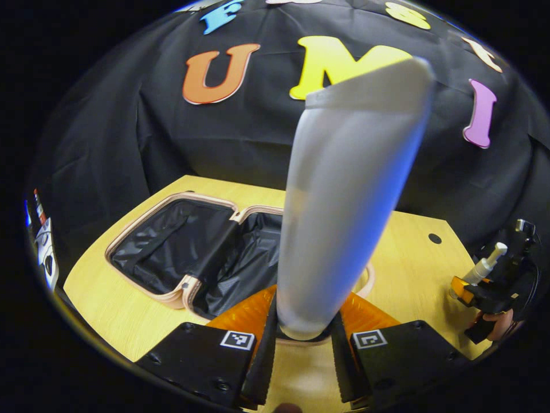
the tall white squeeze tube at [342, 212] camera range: 5.8 centimetres
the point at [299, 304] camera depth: 8.3 centimetres
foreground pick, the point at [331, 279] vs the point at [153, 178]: the point at [331, 279]
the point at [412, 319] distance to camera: 20.3 centimetres
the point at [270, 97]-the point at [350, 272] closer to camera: the point at [350, 272]
